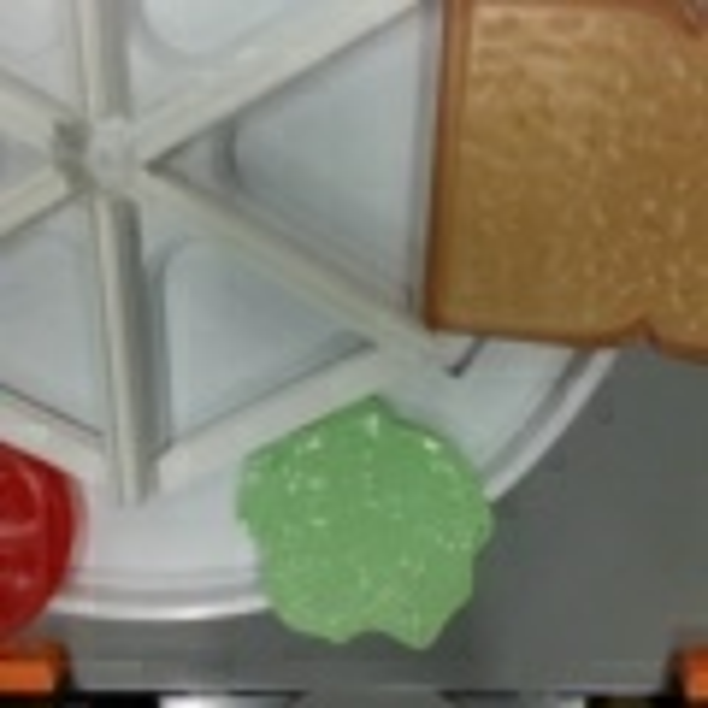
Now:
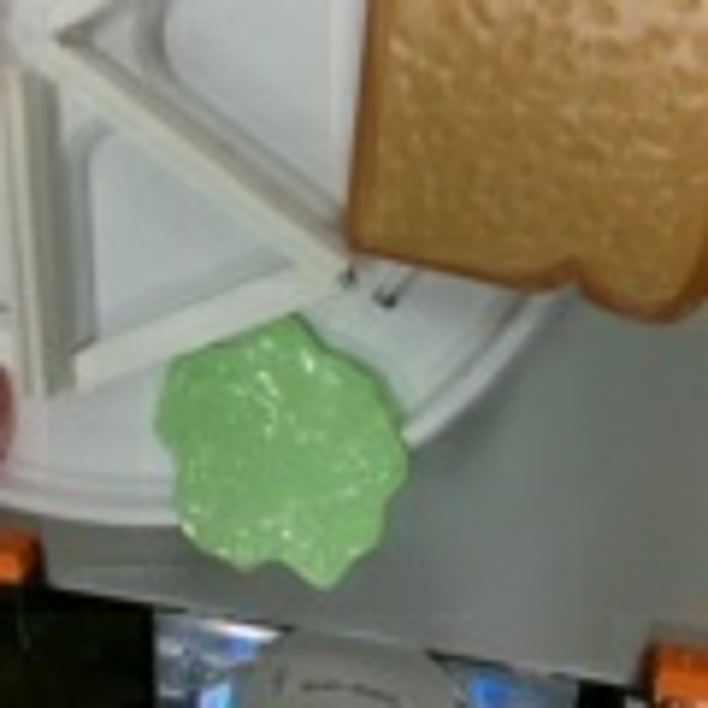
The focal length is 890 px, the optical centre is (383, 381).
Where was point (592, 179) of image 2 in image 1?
[657, 245]
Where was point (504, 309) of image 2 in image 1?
[565, 364]
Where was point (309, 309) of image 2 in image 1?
[382, 386]
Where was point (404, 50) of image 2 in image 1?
[473, 149]
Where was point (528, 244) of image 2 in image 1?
[600, 307]
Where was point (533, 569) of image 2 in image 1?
[564, 597]
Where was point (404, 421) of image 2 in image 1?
[481, 479]
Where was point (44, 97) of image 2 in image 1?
[130, 223]
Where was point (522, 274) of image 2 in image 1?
[596, 333]
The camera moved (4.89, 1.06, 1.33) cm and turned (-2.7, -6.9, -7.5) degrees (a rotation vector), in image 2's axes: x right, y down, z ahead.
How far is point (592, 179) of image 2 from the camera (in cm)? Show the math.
Match in image 1: (657, 245)
Lens distortion: small
With the camera's turn undone = (657, 245) rotated by (2.7, 6.9, 7.5) degrees = (801, 241)
Parallax in x = 801 − 592 = 209 px
Pixels from centre = 801 − 383 = 418 px
Depth = (focal length × move right − pixels from centre × move ahead) / parallax = (890 × 4.89 − 418 × 1.33) / 209 = (4352.1 − 555.94) / 209 = 3796.16 / 209 = 18.2 cm
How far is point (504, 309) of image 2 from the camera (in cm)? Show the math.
Match in image 1: (565, 364)
Lens distortion: small
With the camera's turn undone = (565, 364) rotated by (2.7, 6.9, 7.5) degrees = (684, 353)
Parallax in x = 684 − 504 = 180 px
Pixels from centre = 684 − 383 = 301 px
Depth = (focal length × move right − pixels from centre × move ahead) / parallax = (890 × 4.89 − 301 × 1.33) / 180 = (4352.1 − 400.33) / 180 = 3951.77 / 180 = 22.0 cm
